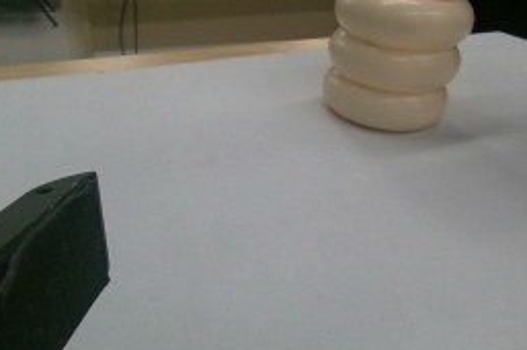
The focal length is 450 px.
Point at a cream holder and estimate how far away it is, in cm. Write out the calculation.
Location: (392, 46)
Edges: (331, 39), (456, 71)
Size in pixels = √((456 - 331)² + (71 - 39)²) = 129 px
Actual size ≈ 9.7 cm
Depth = focal length · actual size / size in pixels = 450 · 9.7 / 129 = 33.8 cm
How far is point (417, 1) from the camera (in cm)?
30.4
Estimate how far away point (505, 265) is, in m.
0.233
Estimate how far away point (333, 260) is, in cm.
22.4
